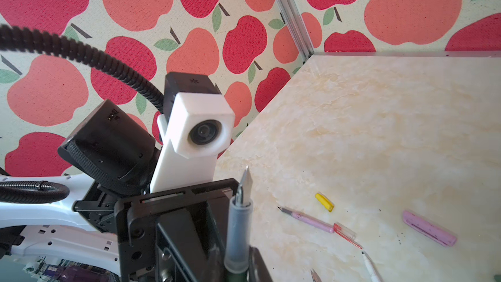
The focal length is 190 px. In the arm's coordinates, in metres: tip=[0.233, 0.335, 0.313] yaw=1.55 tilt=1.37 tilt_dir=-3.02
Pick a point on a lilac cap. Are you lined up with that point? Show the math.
Lilac cap: pixel (428, 228)
Where the gripper would land if lowered straight down: below the image
Error right in the image ≈ 0.133 m
Error up in the image ≈ 0.093 m
Image right, in the arm's axes = (cos(yaw), sin(yaw)) = (cos(1.55), sin(1.55)) = (0.021, 1.000)
Image up, in the arm's axes = (-sin(yaw), cos(yaw)) = (-1.000, 0.021)
Move = error right × image right + error up × image up = 0.133 × (0.021, 1.000) + 0.093 × (-1.000, 0.021) = (-0.090, 0.135) m
Goal = tip + move = (0.233, 0.335) + (-0.090, 0.135) = (0.143, 0.470) m
Length of the move = √((-0.090)² + 0.135²) = 0.162 m
Lined up (within 0.02 m)? 0.162 ≥ 0.02, so no
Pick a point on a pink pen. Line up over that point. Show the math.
Pink pen: pixel (310, 222)
Where the gripper would land if lowered straight down: below the image
Error right in the image ≈ -0.019 m
Error up in the image ≈ 0.157 m
Image right, in the arm's axes = (cos(yaw), sin(yaw)) = (cos(1.55), sin(1.55)) = (0.021, 1.000)
Image up, in the arm's axes = (-sin(yaw), cos(yaw)) = (-1.000, 0.021)
Move = error right × image right + error up × image up = -0.019 × (0.021, 1.000) + 0.157 × (-1.000, 0.021) = (-0.157, -0.016) m
Goal = tip + move = (0.233, 0.335) + (-0.157, -0.016) = (0.076, 0.319) m
Length of the move = √((-0.157)² + (-0.016)²) = 0.158 m
Already lined up (within 0.02 m)? 0.158 ≥ 0.02, so no
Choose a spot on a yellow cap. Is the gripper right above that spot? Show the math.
Yellow cap: pixel (324, 201)
Where the gripper would land if lowered straight down: below the image
Error right in the image ≈ 0.019 m
Error up in the image ≈ 0.181 m
Image right, in the arm's axes = (cos(yaw), sin(yaw)) = (cos(1.55), sin(1.55)) = (0.021, 1.000)
Image up, in the arm's axes = (-sin(yaw), cos(yaw)) = (-1.000, 0.021)
Move = error right × image right + error up × image up = 0.019 × (0.021, 1.000) + 0.181 × (-1.000, 0.021) = (-0.181, 0.023) m
Goal = tip + move = (0.233, 0.335) + (-0.181, 0.023) = (0.052, 0.358) m
Length of the move = √((-0.181)² + 0.023²) = 0.182 m
Lined up (within 0.02 m)? 0.182 ≥ 0.02, so no
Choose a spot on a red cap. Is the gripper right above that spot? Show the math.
Red cap: pixel (344, 230)
Where the gripper would land if lowered straight down: below the image
Error right in the image ≈ 0.030 m
Error up in the image ≈ 0.127 m
Image right, in the arm's axes = (cos(yaw), sin(yaw)) = (cos(1.55), sin(1.55)) = (0.021, 1.000)
Image up, in the arm's axes = (-sin(yaw), cos(yaw)) = (-1.000, 0.021)
Move = error right × image right + error up × image up = 0.030 × (0.021, 1.000) + 0.127 × (-1.000, 0.021) = (-0.126, 0.033) m
Goal = tip + move = (0.233, 0.335) + (-0.126, 0.033) = (0.107, 0.368) m
Length of the move = √((-0.126)² + 0.033²) = 0.130 m
Lined up (within 0.02 m)? 0.130 ≥ 0.02, so no
